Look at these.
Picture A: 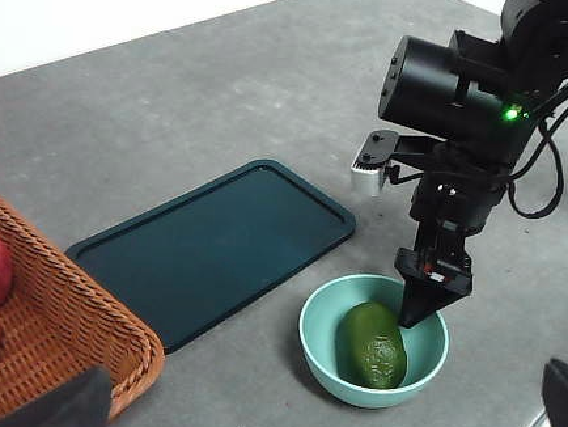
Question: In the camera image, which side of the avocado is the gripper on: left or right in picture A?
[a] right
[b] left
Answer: [b] left

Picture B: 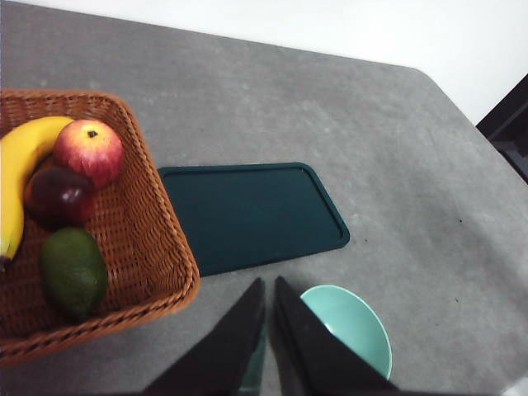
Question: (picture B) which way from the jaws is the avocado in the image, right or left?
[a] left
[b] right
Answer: [a] left

